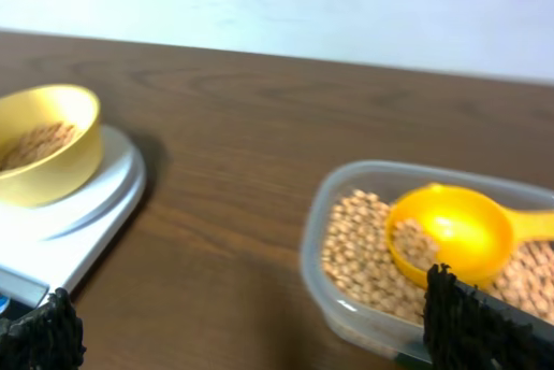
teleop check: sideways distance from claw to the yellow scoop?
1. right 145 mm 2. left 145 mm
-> 1.
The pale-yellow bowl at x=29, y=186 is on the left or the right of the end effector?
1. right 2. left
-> 2.
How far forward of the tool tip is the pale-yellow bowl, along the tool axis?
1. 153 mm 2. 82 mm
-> 1.
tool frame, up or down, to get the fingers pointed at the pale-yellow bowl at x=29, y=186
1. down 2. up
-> 1.
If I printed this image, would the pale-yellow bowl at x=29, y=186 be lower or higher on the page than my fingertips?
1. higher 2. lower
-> 1.
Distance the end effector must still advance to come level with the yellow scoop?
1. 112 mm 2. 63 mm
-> 1.
